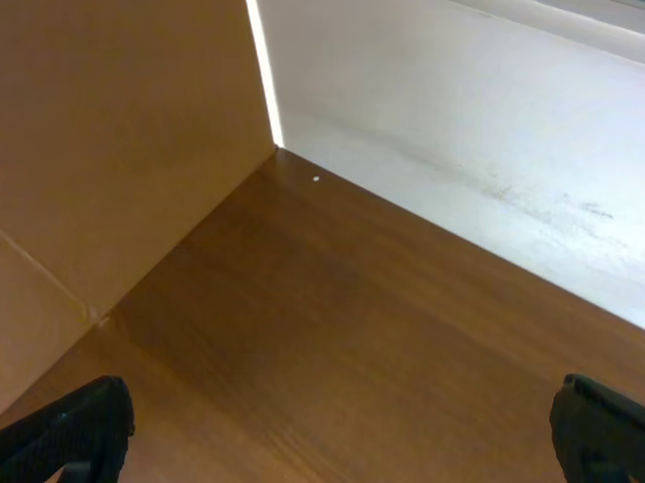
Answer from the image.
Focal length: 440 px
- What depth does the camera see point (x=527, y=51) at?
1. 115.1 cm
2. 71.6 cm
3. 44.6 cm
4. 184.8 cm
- 3
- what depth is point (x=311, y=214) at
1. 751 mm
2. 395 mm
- 1
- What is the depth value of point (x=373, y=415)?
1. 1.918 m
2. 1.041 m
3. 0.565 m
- 3
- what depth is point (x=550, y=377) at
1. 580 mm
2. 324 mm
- 1
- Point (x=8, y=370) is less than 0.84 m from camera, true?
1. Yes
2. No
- 1
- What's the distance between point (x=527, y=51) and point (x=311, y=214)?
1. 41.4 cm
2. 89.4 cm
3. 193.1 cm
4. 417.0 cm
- 1
